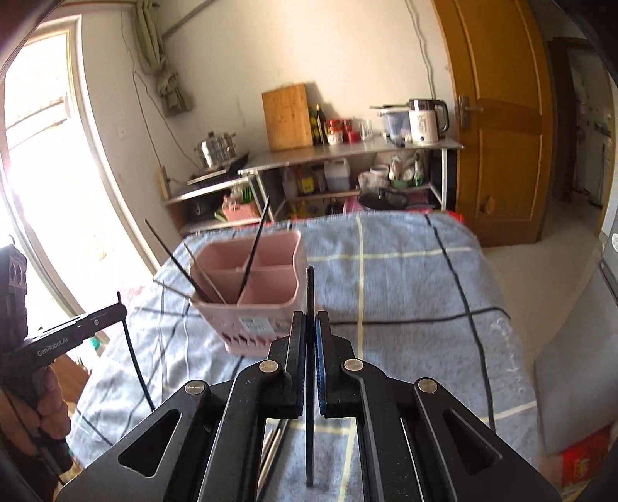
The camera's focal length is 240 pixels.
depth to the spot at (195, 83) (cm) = 127.6
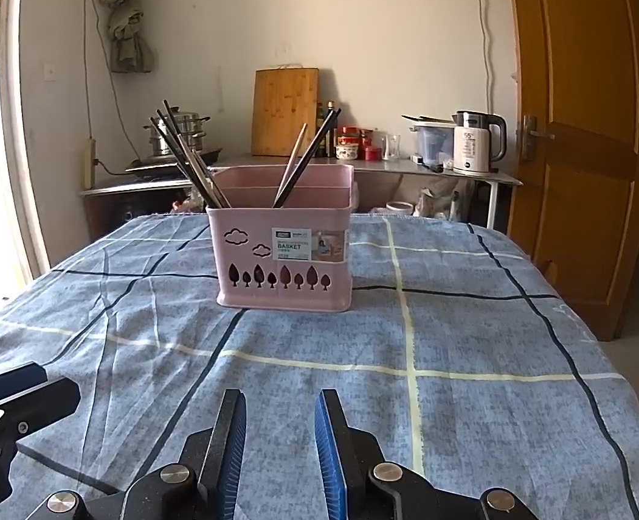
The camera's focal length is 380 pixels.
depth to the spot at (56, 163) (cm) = 128.1
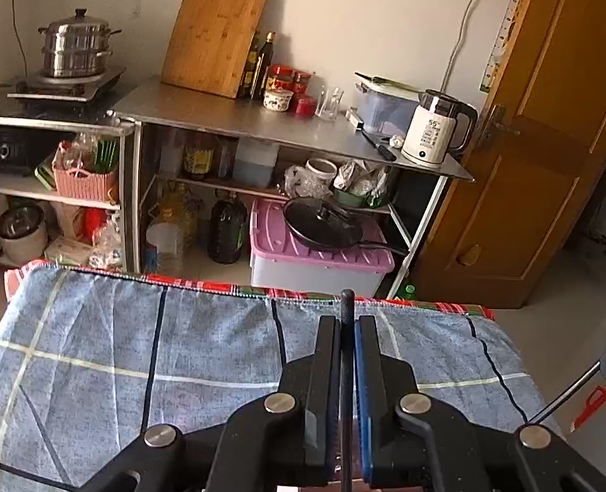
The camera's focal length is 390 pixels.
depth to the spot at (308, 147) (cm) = 112.1
